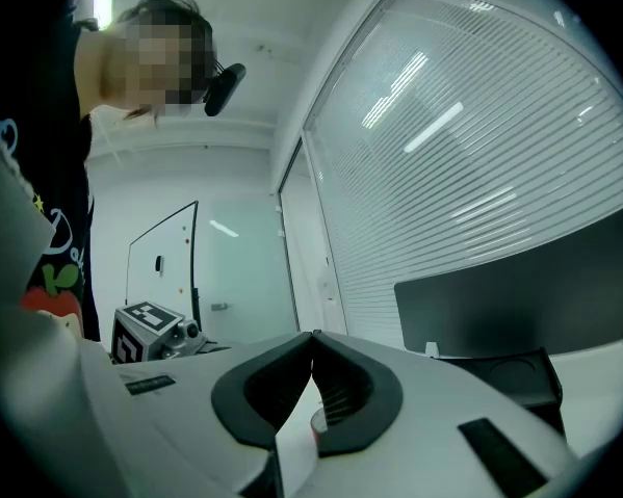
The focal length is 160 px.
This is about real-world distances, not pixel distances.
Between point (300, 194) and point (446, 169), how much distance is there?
116.3 centimetres

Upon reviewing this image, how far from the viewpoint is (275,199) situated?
1.714m

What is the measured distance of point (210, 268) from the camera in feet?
4.372

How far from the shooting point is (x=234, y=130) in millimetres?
1706

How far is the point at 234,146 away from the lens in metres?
1.785

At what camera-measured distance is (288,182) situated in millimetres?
1527

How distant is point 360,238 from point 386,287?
223 millimetres

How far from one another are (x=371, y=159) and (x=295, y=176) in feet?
3.218

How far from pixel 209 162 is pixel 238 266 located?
55.03 inches

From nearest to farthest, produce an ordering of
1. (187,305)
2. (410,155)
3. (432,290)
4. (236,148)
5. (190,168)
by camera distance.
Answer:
(432,290), (410,155), (187,305), (190,168), (236,148)

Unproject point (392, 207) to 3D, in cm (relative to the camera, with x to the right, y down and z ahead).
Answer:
(27.1, -14.1, 48.2)

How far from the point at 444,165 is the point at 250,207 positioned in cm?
166.0

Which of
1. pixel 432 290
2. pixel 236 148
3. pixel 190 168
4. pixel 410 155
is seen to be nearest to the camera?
pixel 432 290

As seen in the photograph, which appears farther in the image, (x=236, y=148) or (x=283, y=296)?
(x=236, y=148)

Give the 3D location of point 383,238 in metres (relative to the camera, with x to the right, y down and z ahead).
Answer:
(0.253, -0.038, 0.524)

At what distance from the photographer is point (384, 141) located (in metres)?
0.477

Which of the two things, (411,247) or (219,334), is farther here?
(219,334)

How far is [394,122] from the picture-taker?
421 mm

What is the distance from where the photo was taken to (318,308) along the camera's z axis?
3.963 feet

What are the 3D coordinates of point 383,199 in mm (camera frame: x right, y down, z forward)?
(254, -179, 515)

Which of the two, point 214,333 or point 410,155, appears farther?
point 214,333

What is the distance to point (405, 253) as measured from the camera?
1.471 ft

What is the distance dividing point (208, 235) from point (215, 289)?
1.760ft
